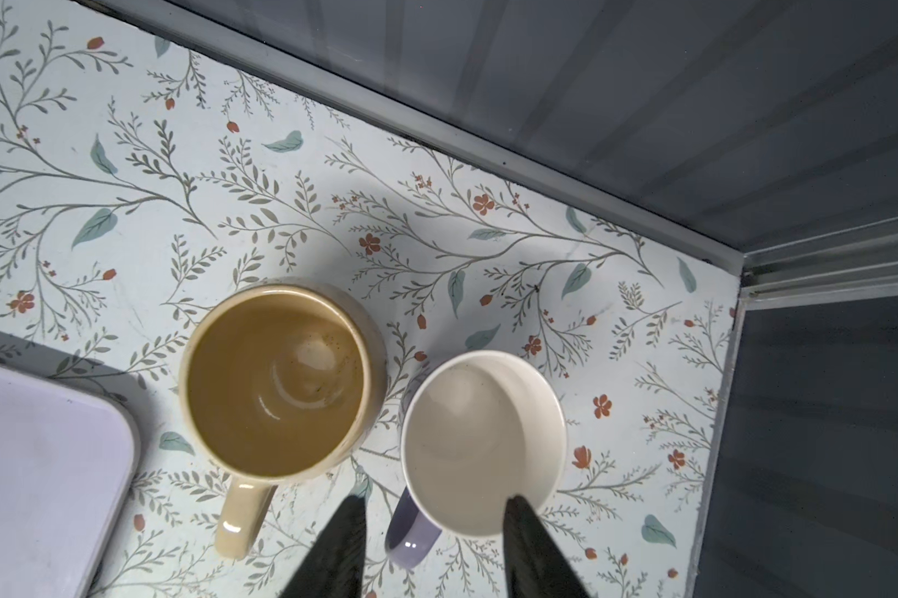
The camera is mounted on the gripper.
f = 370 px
If you removed whichever of the pale lilac ceramic mug at (483, 435) or the tan mug at (281, 389) is further right in the image, which would remain? -> the tan mug
Between the tan mug at (281, 389) and the pale lilac ceramic mug at (483, 435), which has the smaller pixel column number, counting from the image's left edge: the tan mug at (281, 389) or the pale lilac ceramic mug at (483, 435)? -> the tan mug
